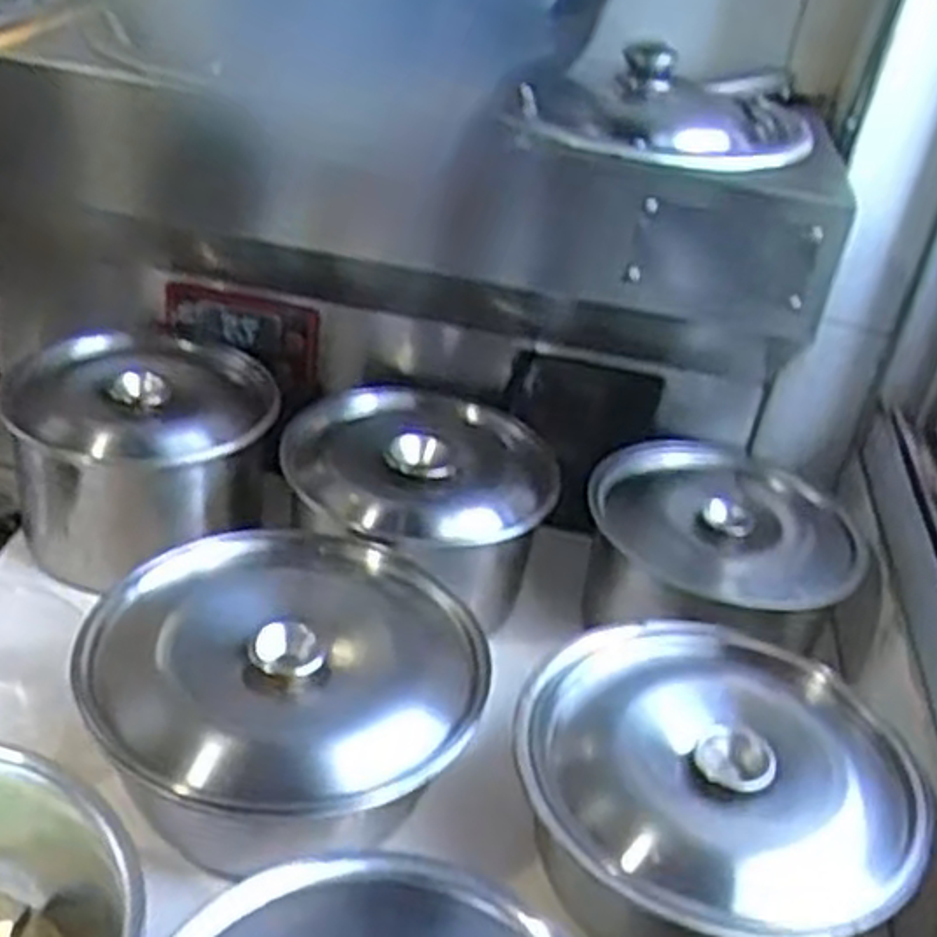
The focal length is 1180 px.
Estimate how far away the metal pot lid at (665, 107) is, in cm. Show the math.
Opposite edges: (517, 87), (814, 147)
Physical size ≈ 21.9 cm
Apparent size = sqrt((814 - 517)^2 + (147 - 87)^2) = 303 px
Distance = focal length * physical size / apparent size = 1180 * 21.9 / 303 = 85.3 cm
